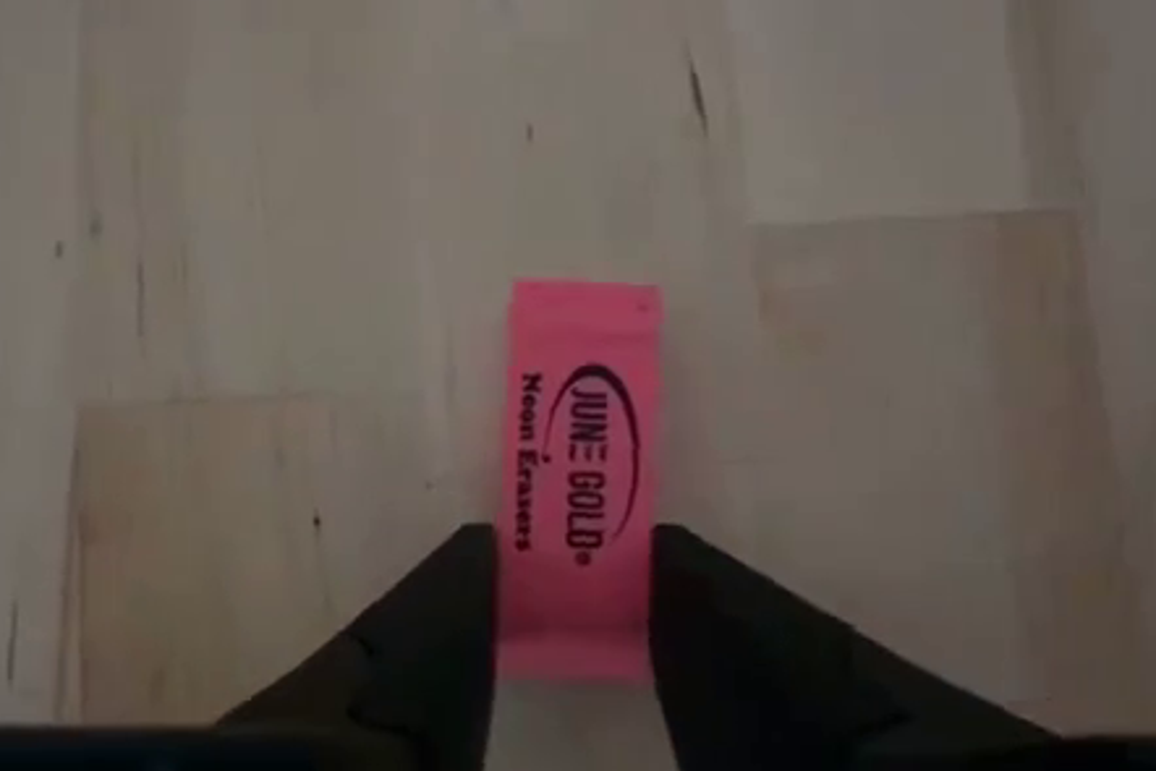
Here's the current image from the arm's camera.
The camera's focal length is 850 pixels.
Operator: The pink eraser seen at (574, 524) — real length, in cm? Reply in plain English.
Robot: It comes to about 4.5 cm.
